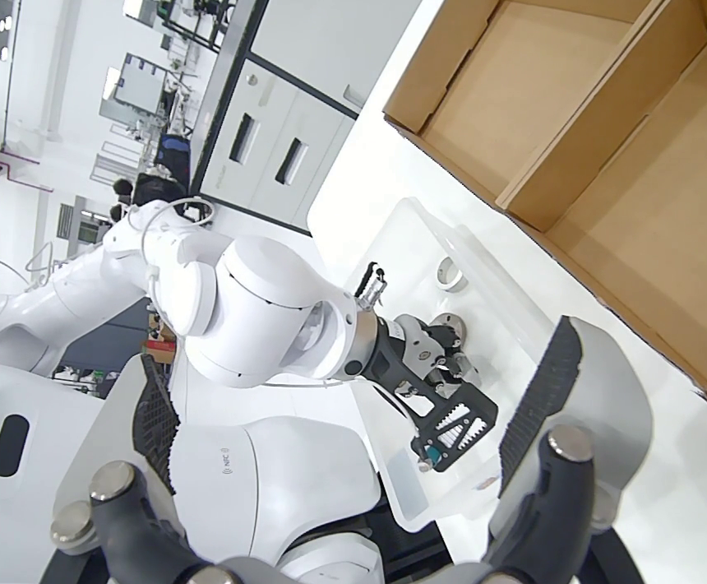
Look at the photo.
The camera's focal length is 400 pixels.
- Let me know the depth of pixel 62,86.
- About 5.103 m.
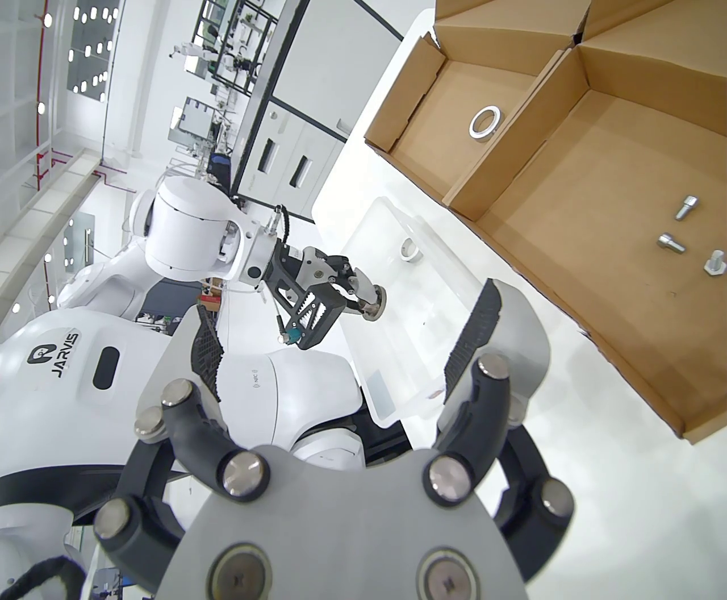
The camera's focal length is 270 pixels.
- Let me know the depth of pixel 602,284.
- About 0.255 m.
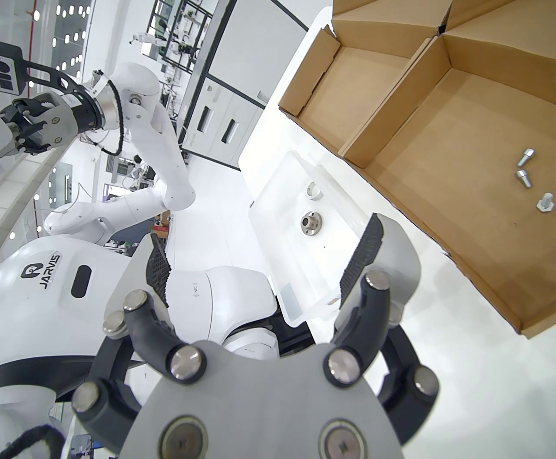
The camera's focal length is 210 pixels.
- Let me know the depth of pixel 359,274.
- About 0.082 m.
